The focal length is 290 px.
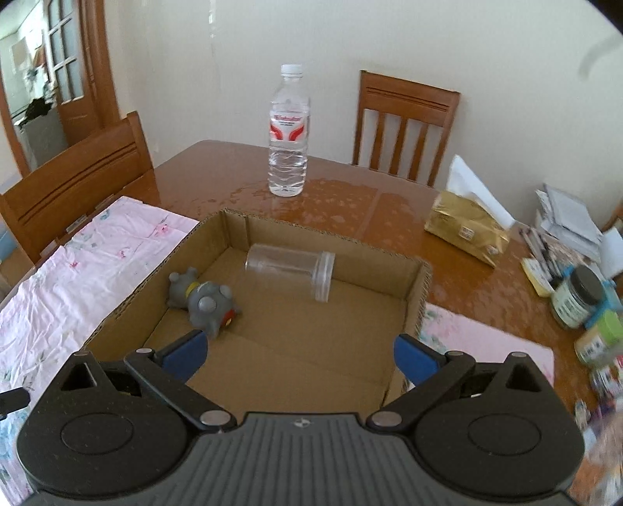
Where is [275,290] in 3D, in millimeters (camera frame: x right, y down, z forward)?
(-30, 27, 331)

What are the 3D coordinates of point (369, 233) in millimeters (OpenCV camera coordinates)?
(102, -50, 428)

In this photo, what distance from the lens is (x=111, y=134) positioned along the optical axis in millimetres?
491

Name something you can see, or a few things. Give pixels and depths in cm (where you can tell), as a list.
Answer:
- cardboard box (413, 304)
- clear plastic jar (290, 272)
- water bottle (288, 132)
- wooden table (351, 202): 48.4 cm
- grey toy (203, 302): 26.1 cm

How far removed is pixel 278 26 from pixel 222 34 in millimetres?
302

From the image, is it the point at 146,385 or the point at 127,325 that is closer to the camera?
the point at 146,385

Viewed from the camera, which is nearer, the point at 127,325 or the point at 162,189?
the point at 127,325

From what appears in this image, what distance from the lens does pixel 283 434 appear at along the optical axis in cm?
5.2

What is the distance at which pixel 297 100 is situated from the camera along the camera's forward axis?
375 millimetres

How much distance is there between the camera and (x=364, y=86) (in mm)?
936

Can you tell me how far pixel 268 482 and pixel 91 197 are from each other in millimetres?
682

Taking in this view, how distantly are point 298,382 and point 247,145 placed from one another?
57.5cm

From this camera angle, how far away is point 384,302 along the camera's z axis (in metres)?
0.322

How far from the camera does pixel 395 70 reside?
35.14 inches

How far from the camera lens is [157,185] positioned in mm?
526

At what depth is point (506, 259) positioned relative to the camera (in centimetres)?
39.8

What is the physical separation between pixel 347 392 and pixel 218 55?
1.499m
